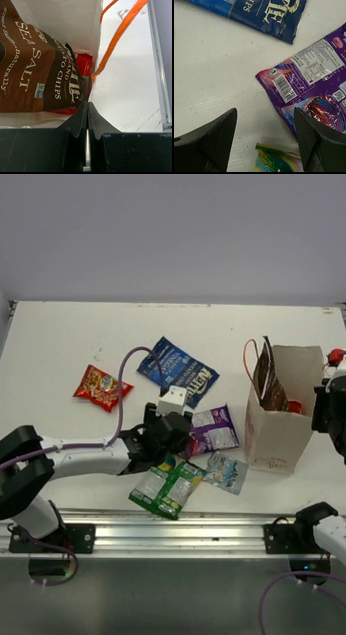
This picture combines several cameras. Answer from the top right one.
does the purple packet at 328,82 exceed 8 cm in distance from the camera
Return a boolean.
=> true
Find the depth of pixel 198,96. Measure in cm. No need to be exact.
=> 21 cm
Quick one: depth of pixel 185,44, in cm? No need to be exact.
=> 23 cm
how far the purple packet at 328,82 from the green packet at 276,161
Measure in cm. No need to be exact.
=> 12 cm
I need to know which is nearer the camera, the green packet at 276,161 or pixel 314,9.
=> the green packet at 276,161
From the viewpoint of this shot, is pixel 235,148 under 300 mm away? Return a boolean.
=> true
